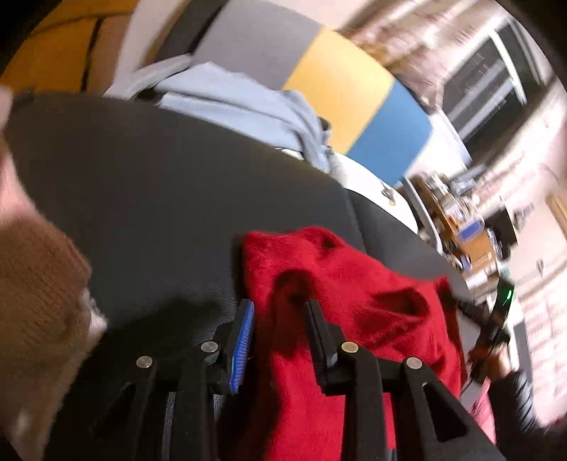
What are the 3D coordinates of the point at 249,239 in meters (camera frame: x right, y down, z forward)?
(-0.028, -0.006, 0.206)

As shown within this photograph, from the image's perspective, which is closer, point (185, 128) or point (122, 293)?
point (122, 293)

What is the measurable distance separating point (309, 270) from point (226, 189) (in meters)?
0.13

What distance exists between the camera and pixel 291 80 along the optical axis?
0.65 metres

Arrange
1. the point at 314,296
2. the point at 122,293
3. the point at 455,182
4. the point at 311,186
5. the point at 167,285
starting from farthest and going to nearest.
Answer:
the point at 455,182 > the point at 311,186 > the point at 314,296 > the point at 167,285 > the point at 122,293

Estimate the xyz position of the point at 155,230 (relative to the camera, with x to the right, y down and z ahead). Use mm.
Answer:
(-111, -14, 171)

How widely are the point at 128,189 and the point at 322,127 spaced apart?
0.73 m

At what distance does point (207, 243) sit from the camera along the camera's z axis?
0.637 feet

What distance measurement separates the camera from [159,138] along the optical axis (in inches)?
9.07

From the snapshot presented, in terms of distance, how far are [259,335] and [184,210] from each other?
136 millimetres

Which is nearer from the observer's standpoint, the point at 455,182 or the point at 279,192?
the point at 279,192

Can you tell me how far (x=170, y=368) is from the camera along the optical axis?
68mm

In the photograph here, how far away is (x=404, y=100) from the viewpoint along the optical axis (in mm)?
715

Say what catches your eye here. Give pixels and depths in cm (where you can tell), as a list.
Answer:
- red knitted sweater (354, 290): 21.7 cm
- dark table (159, 198): 19.0 cm
- brown knitted garment (32, 290)

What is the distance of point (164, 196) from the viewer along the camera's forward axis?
194mm

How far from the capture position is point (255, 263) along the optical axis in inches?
7.52

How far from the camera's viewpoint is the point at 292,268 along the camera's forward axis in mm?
198

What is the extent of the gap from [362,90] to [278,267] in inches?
35.02
